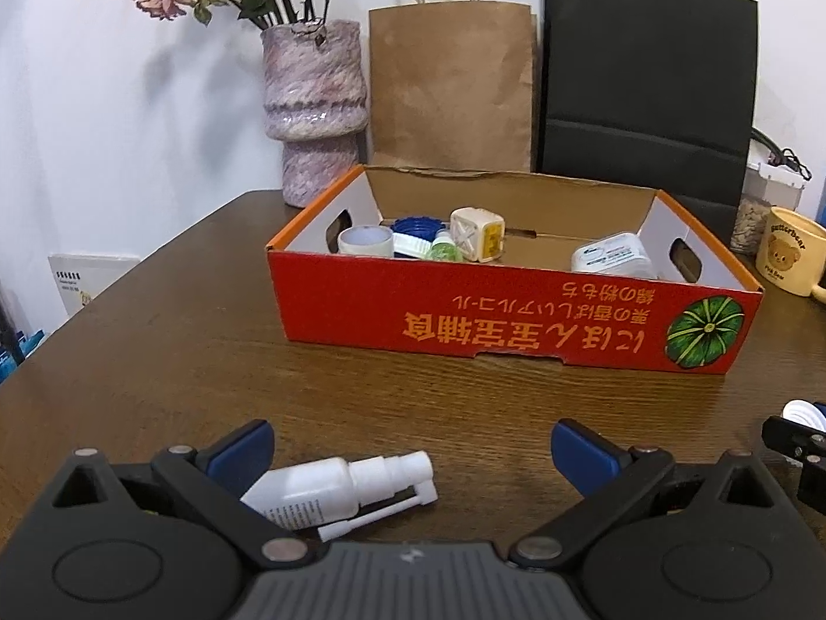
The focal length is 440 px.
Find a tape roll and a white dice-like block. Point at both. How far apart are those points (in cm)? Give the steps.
Tape roll: at (365, 240), depth ≈ 35.3 cm
White dice-like block: at (477, 225), depth ≈ 38.0 cm
Offset across the image ≈ 9.8 cm
Depth offset = 38.0 − 35.3 = 2.7 cm
Straight-line distance = √(offset across the image² + depth offset²) = √(9.8² + 2.7²) = 10.2 cm
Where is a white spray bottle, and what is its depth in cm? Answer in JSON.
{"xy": [335, 489], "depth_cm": 17.2}
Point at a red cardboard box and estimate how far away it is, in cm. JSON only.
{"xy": [509, 317], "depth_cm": 26.0}
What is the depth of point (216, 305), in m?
0.348
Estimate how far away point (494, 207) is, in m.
0.453
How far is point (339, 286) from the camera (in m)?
0.266
